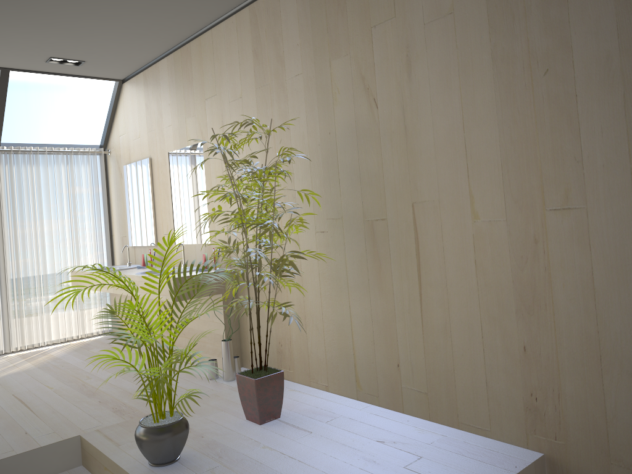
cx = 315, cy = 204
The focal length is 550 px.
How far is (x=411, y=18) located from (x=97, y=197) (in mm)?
4465

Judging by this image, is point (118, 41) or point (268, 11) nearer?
point (268, 11)

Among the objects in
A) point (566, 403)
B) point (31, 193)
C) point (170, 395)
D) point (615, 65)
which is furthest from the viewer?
point (31, 193)

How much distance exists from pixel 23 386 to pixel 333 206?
2906mm

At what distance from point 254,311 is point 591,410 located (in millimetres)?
2465

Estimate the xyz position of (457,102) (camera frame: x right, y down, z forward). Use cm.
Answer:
(70, -50, 269)

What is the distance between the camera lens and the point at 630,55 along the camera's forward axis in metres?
2.10

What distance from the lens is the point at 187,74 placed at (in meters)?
4.75

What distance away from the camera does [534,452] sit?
2.45 meters

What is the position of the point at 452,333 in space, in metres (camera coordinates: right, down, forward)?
(0.70, 0.66, 2.78)

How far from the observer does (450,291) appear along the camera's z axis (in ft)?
9.12

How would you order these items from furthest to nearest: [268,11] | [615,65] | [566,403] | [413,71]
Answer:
[268,11], [413,71], [566,403], [615,65]

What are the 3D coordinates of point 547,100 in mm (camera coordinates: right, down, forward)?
(997, -445, 2351)

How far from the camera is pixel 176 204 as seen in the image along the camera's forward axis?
504cm

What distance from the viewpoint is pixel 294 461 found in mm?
2561

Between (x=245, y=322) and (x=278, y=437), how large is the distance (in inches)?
57.1

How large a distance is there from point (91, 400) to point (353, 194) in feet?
7.59

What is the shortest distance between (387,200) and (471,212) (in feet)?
1.77

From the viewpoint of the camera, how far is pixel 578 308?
2.29 meters

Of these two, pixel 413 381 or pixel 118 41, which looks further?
pixel 118 41

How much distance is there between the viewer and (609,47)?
7.06 ft

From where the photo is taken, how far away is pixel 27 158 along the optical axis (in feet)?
18.6

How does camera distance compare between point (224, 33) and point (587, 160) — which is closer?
point (587, 160)
